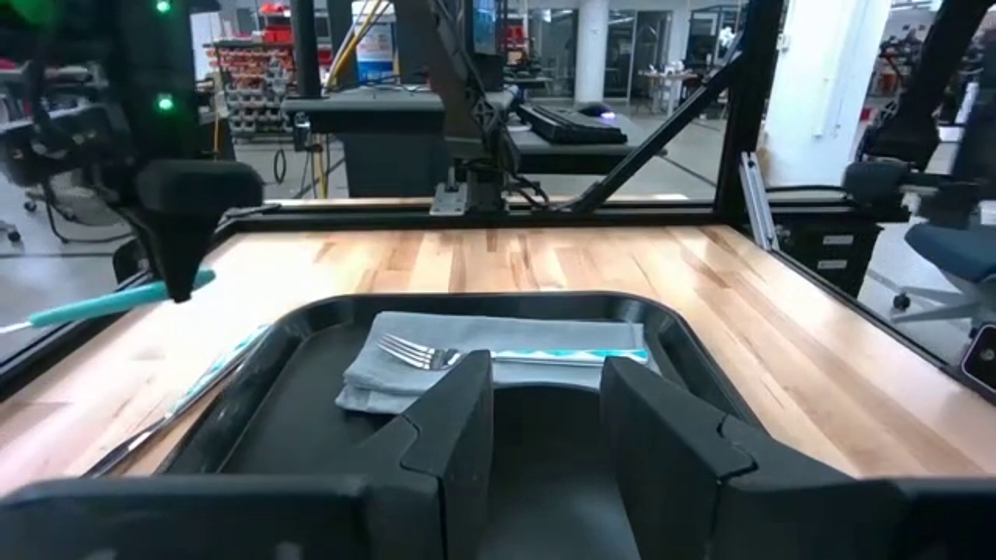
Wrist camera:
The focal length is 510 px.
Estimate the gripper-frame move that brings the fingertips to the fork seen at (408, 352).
3.4 inches left, 5.3 inches down, 10.5 inches forward
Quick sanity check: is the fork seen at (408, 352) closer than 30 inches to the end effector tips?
Yes
